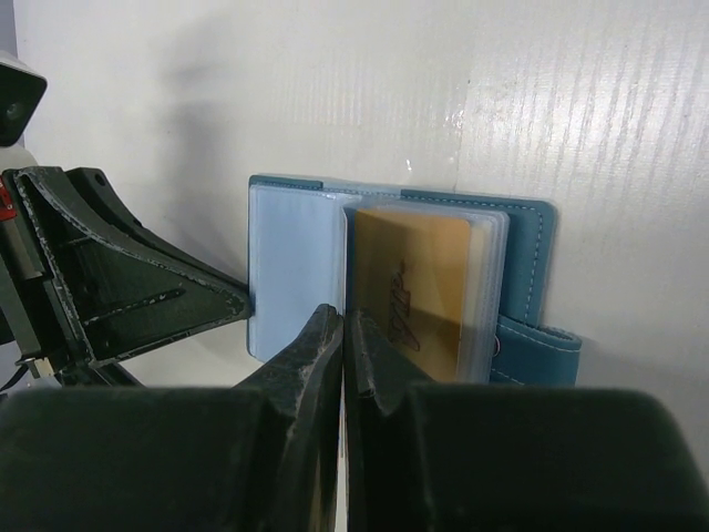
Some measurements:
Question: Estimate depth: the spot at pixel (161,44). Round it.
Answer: It's 29 cm away.

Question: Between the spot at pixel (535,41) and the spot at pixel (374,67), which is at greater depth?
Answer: The spot at pixel (374,67), I'd say.

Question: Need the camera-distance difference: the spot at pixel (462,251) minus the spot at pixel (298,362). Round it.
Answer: Estimated 6 cm.

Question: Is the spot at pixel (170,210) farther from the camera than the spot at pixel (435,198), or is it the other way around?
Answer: It would be the spot at pixel (170,210).

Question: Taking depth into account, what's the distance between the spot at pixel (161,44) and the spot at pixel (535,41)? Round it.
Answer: Roughly 25 cm.

